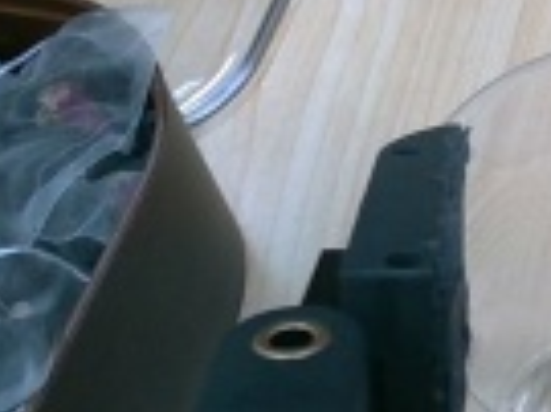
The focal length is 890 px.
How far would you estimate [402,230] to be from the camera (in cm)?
8.8

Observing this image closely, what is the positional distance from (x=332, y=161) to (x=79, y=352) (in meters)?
0.105

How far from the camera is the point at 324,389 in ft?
0.235

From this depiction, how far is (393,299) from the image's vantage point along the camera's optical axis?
3.17 inches

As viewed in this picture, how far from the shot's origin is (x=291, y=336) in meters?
0.080

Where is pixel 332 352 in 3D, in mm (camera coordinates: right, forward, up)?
(5, 76, -12)

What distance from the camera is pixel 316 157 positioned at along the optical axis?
0.248 m

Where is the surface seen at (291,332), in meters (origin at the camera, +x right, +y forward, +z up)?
(0.002, 0.080, -0.011)

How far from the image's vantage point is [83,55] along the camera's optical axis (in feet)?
0.638

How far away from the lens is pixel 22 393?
0.523ft

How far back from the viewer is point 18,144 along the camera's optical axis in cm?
19.2

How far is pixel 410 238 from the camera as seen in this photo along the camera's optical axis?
0.085 meters

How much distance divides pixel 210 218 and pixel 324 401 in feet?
0.447

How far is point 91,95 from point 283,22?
0.100 m

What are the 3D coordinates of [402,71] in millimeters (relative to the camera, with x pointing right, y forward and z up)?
(37, 258, 39)
